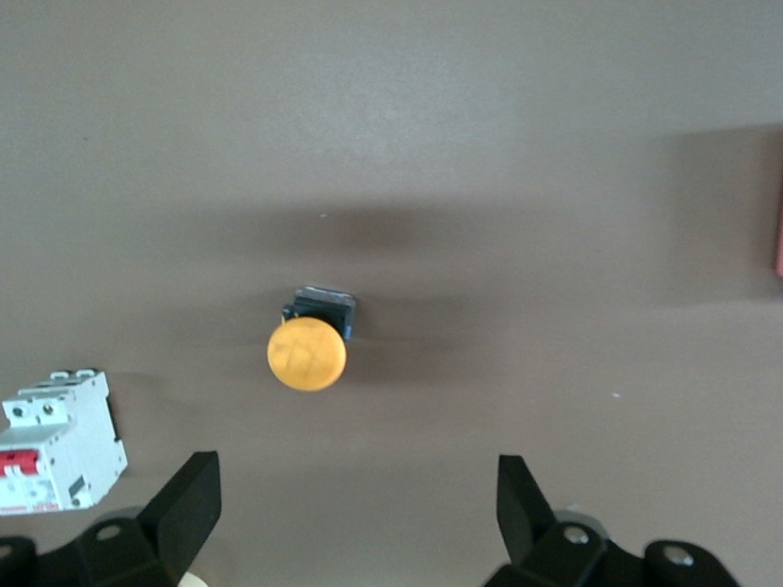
[request] The yellow button seen at column 306, row 351: lateral and vertical shift needed to align the TCP?
A. 3.2 cm to the left and 2.3 cm down
B. 3.2 cm to the left and 2.3 cm up
C. 3.2 cm to the right and 2.3 cm up
D. 3.2 cm to the right and 2.3 cm down
[reply] B
